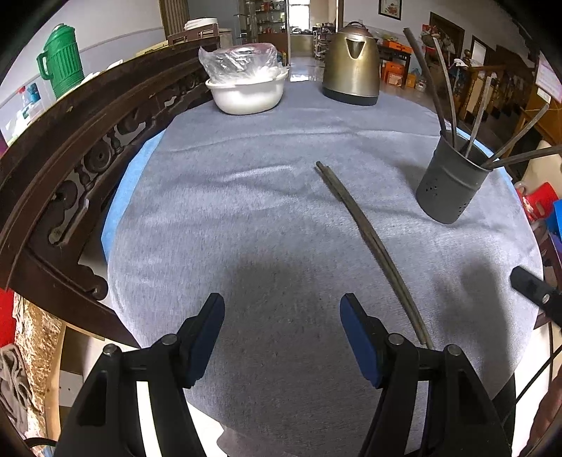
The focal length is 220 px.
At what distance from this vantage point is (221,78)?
1.068ft

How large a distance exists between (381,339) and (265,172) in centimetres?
25.3

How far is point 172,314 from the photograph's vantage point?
7.01 inches

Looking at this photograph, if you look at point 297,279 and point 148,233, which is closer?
point 297,279

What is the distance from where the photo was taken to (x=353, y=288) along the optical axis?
0.188 m

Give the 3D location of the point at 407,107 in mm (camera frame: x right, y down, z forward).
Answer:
(381, -401, 468)

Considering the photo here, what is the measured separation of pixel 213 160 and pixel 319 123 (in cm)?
21.8

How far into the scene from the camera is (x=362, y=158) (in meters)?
0.299

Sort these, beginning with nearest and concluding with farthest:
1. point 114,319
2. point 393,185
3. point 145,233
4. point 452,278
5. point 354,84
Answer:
point 452,278, point 145,233, point 393,185, point 114,319, point 354,84

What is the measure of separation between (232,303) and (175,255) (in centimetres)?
8.6

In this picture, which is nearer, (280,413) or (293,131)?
(280,413)

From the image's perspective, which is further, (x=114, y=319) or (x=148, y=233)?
(x=114, y=319)

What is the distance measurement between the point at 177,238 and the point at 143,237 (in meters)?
0.052

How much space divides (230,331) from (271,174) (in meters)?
0.200

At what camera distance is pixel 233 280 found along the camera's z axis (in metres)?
0.197

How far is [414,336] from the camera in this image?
6.14 inches

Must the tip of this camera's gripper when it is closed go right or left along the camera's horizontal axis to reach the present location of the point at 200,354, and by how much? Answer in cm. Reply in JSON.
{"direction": "left", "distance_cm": 3.2}

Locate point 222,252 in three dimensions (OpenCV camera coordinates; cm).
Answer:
(-5.8, 1.2, 21.4)

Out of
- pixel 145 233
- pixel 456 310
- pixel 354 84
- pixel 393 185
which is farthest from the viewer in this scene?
pixel 354 84

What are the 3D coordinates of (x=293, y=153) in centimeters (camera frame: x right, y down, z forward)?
(2.1, -13.2, 30.5)

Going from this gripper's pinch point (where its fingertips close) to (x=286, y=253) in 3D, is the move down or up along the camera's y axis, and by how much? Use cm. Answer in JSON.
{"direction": "up", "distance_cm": 2.2}

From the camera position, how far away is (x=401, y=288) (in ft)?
0.598

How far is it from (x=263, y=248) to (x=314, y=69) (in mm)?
4040

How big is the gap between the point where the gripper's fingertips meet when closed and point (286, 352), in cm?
6.4

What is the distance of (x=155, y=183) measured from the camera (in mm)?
282

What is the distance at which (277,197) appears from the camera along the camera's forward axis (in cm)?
25.2

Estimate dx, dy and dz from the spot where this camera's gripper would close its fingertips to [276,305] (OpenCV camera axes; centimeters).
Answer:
(-0.2, 2.1, 5.2)
